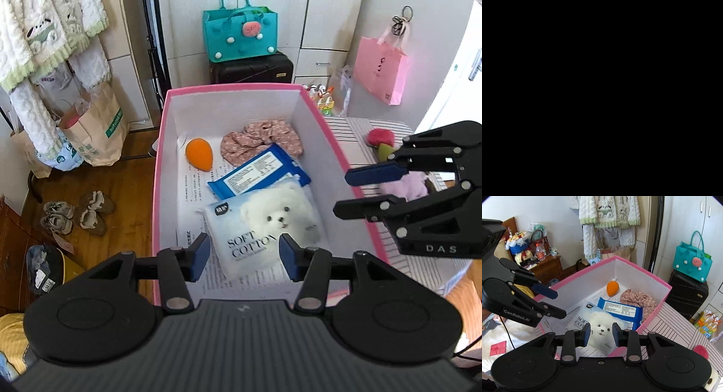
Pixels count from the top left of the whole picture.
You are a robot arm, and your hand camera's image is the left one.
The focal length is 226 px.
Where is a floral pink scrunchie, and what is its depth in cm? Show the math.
Pixel: (265, 139)
Opposite edges: (220, 147), (299, 136)
Size in the image = sqrt((299 - 220)**2 + (147 - 136)**2) = 80 px
Real size ~ 12.6 cm
Distance = focal length * real size / size in the image = 226 * 12.6 / 80 = 35.6 cm
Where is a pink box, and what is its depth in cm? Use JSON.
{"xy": [158, 181], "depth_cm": 21.0}
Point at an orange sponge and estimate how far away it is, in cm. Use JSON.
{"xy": [199, 153], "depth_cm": 32.3}
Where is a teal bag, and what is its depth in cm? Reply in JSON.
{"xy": [241, 30], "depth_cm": 71.0}
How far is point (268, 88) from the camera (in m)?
0.311
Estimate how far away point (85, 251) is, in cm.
86.6
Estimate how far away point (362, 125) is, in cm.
44.0
